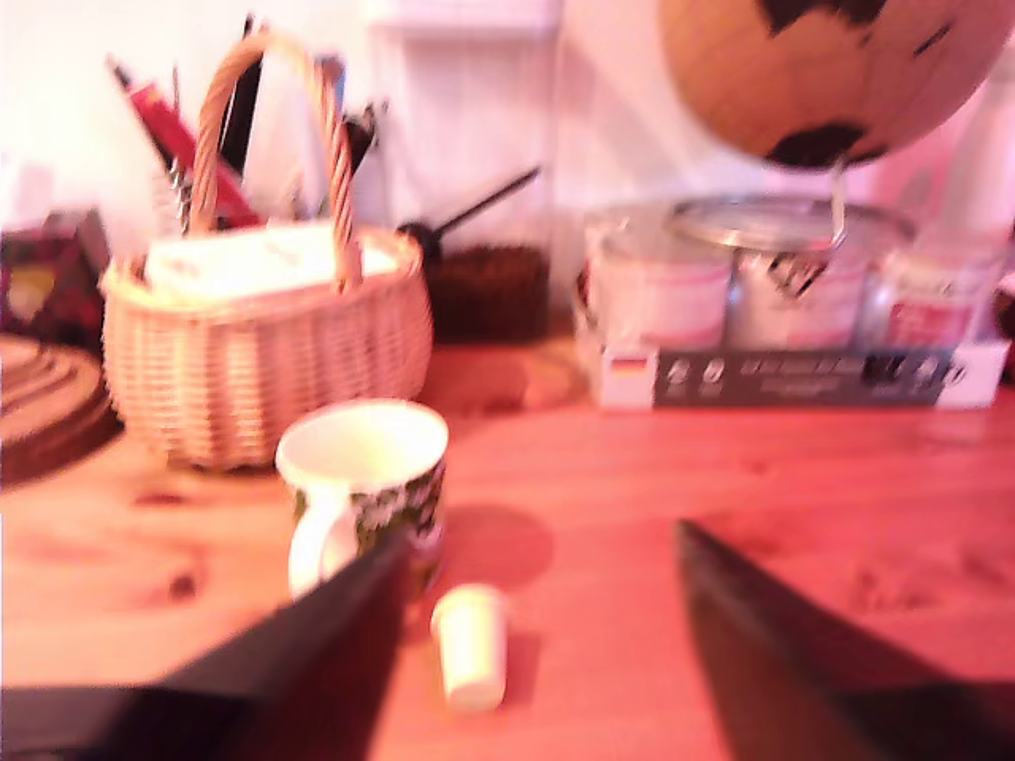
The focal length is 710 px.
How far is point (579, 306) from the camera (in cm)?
64.0
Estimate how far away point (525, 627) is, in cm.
35.1
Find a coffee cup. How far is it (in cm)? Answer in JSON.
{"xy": [360, 463], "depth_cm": 39.7}
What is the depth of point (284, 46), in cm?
43.7
